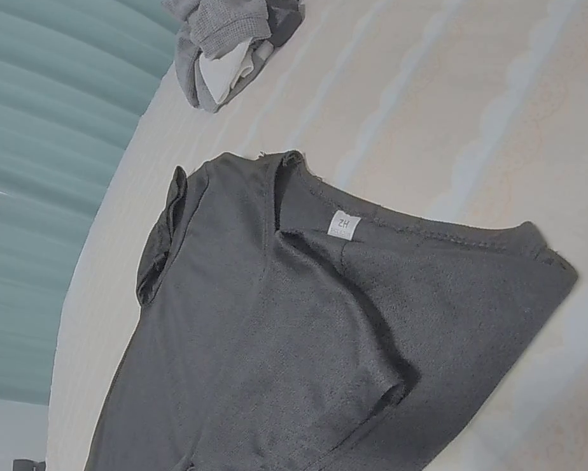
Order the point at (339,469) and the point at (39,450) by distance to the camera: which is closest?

The point at (339,469).

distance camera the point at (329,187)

8.2 inches.

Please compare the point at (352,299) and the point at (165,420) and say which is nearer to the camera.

The point at (352,299).

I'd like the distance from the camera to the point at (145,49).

53.0 inches.

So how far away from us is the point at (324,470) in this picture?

4.8 inches.

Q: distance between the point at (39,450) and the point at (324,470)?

106.9 inches.

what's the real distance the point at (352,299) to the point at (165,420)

8.1 inches.

